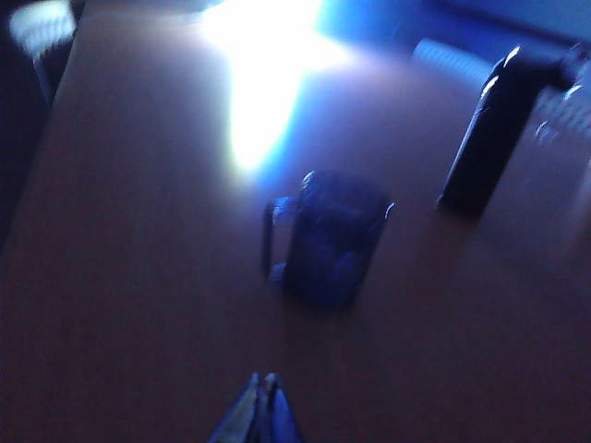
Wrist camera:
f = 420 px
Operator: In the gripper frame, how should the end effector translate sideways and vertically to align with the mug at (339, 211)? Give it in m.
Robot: 0.042 m right, 0.029 m up
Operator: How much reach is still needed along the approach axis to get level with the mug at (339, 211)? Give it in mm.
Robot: 153 mm
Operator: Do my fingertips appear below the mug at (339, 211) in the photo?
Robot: yes
